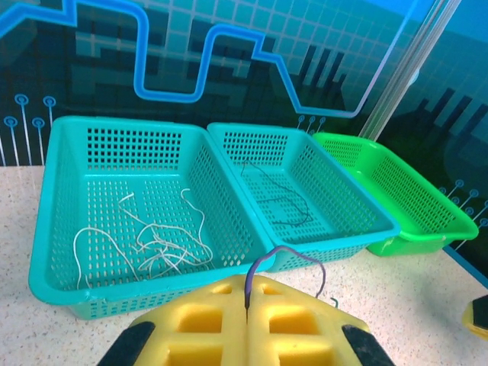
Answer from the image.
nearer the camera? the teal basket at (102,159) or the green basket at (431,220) The teal basket.
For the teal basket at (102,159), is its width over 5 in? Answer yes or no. Yes.
